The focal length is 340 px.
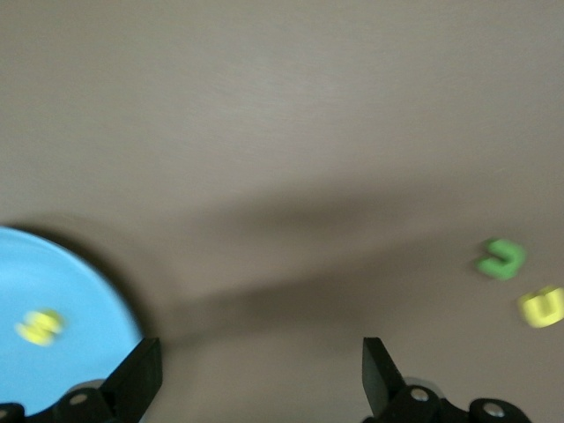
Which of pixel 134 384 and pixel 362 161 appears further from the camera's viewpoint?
pixel 362 161

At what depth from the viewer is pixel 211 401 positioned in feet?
0.86

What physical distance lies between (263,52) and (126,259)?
170mm

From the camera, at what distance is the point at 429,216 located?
0.23 metres

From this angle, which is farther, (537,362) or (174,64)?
(537,362)

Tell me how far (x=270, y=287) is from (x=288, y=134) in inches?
4.24

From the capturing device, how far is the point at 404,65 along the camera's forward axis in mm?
218

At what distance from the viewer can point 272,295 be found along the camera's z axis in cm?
24.6

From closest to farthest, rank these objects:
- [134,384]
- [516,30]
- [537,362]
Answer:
[134,384] < [516,30] < [537,362]

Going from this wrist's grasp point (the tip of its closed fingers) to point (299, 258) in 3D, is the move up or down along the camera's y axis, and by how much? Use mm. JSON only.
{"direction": "up", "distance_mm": 32}

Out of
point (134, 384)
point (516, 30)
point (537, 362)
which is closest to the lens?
point (134, 384)

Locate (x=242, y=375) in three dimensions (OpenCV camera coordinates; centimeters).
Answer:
(-3.2, 12.1, 25.7)

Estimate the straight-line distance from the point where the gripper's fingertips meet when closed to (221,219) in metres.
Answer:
0.10

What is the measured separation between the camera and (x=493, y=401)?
0.10 metres

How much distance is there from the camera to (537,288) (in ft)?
0.79

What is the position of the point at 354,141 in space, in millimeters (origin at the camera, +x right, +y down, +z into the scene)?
(46, -49, 226)

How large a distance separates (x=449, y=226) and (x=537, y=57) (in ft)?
0.39

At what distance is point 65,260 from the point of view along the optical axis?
0.23 metres

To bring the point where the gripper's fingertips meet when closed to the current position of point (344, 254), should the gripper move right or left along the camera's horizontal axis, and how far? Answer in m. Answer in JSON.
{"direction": "right", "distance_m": 0.052}

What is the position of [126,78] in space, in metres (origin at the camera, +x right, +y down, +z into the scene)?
(-0.104, -0.090, 0.223)

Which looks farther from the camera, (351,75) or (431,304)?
(431,304)

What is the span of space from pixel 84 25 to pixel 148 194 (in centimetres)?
11.5

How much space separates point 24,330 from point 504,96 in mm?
368

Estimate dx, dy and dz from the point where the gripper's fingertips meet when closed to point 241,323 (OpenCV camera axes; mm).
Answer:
(-21, 17, 86)

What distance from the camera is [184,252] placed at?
242mm

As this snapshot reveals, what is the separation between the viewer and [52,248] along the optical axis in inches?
8.54

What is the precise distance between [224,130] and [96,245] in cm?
12.3
